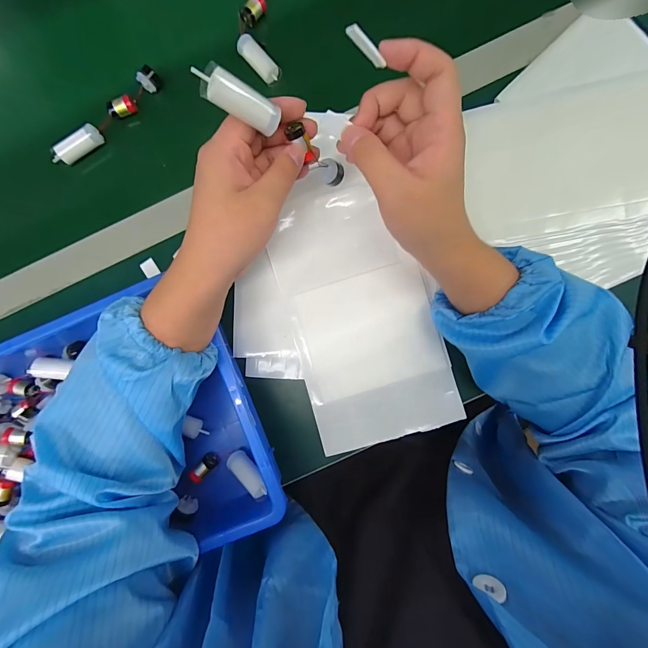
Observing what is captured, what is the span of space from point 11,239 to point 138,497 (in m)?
0.790

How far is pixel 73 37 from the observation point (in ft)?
2.365

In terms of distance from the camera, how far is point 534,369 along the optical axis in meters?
0.277

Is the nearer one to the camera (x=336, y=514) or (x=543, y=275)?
(x=543, y=275)

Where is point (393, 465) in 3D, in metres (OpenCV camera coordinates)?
(0.085, 0.173, 0.404)

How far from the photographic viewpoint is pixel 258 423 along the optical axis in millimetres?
350

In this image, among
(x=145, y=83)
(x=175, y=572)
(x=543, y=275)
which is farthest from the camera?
(x=145, y=83)

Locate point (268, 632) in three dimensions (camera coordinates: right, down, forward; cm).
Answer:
(-3.5, 19.5, 20.8)

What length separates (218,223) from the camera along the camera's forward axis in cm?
23.6

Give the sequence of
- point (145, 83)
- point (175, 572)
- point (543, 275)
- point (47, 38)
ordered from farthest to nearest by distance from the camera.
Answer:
1. point (47, 38)
2. point (145, 83)
3. point (175, 572)
4. point (543, 275)

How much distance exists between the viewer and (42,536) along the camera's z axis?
23.6cm

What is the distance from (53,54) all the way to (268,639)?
41.79 inches

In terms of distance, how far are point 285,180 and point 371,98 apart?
0.085 meters

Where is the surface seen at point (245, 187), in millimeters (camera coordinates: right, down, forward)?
(-58, -101, 243)

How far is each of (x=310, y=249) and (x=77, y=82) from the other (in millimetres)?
853

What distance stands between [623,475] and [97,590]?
0.378m

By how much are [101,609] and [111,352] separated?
16.5 cm

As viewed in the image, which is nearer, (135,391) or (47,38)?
(135,391)

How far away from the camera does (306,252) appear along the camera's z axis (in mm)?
346

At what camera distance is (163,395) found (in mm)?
245

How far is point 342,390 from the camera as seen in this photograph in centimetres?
34.3

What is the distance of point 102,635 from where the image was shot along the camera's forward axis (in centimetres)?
20.3

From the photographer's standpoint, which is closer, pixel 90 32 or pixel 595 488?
pixel 595 488
